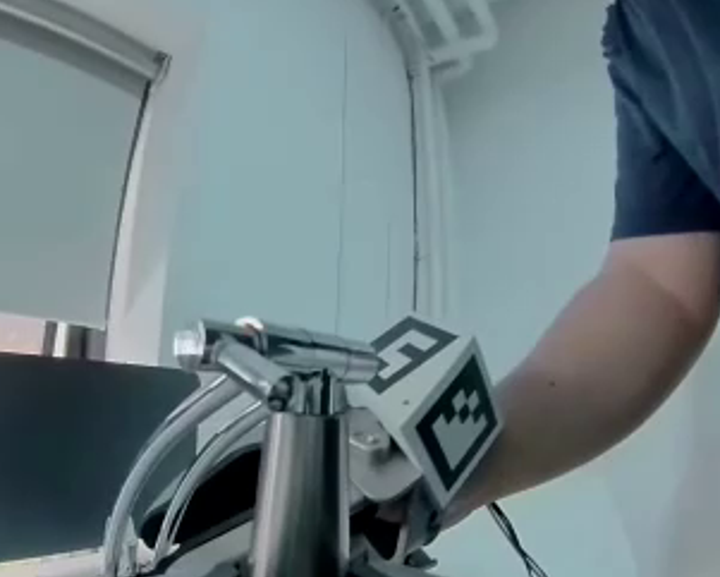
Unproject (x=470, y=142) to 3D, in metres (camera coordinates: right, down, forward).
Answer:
(0.532, -0.717, 1.781)

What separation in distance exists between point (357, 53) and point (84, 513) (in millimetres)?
1587

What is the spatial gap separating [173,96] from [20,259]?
0.455 meters

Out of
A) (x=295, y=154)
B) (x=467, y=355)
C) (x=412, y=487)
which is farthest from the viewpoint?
(x=295, y=154)

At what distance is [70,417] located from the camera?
12.17 inches

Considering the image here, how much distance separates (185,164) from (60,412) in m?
0.483

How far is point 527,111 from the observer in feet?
5.558

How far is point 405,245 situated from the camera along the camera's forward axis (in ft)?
4.636

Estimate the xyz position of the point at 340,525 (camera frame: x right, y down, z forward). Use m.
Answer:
(-0.004, 0.065, 0.086)

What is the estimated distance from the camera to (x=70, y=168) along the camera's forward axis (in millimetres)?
579

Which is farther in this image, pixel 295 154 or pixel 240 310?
pixel 295 154

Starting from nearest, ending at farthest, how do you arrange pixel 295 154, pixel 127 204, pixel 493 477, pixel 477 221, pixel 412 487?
1. pixel 412 487
2. pixel 493 477
3. pixel 127 204
4. pixel 295 154
5. pixel 477 221

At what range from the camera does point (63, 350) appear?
58.2cm

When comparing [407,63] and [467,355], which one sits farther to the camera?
[407,63]

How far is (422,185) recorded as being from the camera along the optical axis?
158.7cm

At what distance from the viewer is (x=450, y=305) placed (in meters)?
1.502

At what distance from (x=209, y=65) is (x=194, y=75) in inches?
1.94

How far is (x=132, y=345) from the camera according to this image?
1.768 feet

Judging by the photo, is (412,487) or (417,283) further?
(417,283)

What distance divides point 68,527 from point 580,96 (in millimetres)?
2237

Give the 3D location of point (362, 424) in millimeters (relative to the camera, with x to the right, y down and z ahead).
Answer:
(2, 72, 184)

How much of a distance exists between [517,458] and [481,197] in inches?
63.46

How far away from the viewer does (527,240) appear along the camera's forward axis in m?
1.530
